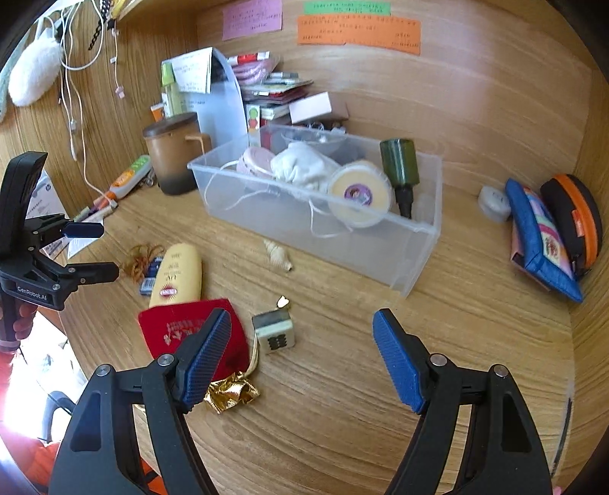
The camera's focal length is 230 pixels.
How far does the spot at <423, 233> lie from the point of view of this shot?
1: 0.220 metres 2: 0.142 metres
2
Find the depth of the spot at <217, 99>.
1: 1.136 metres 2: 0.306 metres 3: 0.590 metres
2
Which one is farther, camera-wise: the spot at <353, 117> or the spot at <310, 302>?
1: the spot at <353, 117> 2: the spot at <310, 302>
1
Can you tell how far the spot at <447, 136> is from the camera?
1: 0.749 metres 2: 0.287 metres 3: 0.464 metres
2
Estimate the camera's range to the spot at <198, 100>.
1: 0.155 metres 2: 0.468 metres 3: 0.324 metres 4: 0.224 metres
3
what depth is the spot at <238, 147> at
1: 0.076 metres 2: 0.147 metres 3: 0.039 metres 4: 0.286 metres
4
